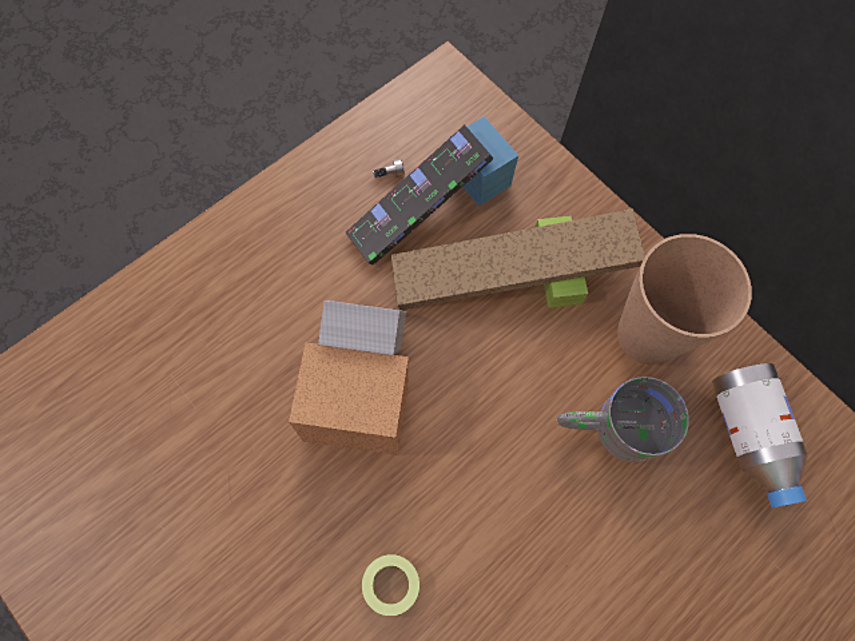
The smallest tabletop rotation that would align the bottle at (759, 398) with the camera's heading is 15°.
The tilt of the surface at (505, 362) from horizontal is 0°.
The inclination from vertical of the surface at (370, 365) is 90°.
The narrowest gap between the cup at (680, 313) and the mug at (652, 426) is 25 millimetres.
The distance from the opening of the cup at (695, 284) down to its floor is 128 millimetres.
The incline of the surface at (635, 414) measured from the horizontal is 0°.
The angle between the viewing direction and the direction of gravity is 20°.
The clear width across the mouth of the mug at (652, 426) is 69 millimetres.
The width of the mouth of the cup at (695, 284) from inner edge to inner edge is 90 millimetres.
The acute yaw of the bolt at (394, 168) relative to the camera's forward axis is 69°.
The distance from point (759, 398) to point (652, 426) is 100 millimetres.
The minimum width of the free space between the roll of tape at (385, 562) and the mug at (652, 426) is 183 millimetres.
